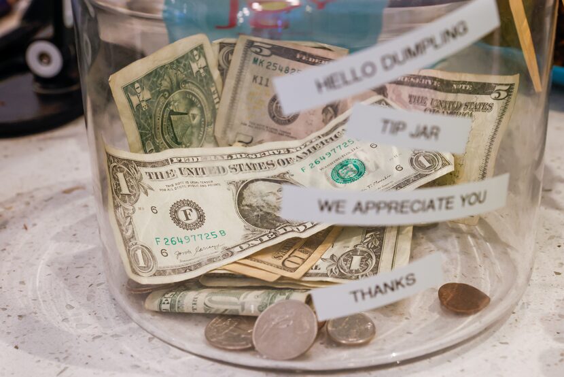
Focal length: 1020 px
Question: Using depth, how far is the folded dollar bill at (239, 195) from the small coin at (285, 330)?
A) 6.3 in
B) 0.7 in
C) 3.0 in
D) 1.5 in
Answer: C

Question: Of the small coin at (285, 330) and the folded dollar bill at (239, 195), which lies nearer to the camera?
A) the small coin
B) the folded dollar bill
Answer: A

Question: depth from camera for the rolled up bill at (218, 300)
A) 15.4 in
B) 4.0 in
C) 7.9 in
Answer: A

Question: How long would a straight line from the spot at pixel (120, 291) to the rolled up bill at (218, 300) be?
A) 2.8 in
B) 1.9 in
Answer: B

Question: How far from the camera would you say the spot at pixel (156, 200) is?
A) 5.8 in
B) 16.7 in
C) 3.4 in
D) 9.9 in
Answer: B

Question: Which of the spot at pixel (74, 221) or the spot at pixel (120, 291) is the shorter distance from the camera?
A) the spot at pixel (74, 221)
B) the spot at pixel (120, 291)
Answer: B

Question: Camera-to-spot at pixel (522, 169) range?
A) 8.7 in
B) 17.1 in
C) 66.6 in
D) 33.8 in
Answer: B

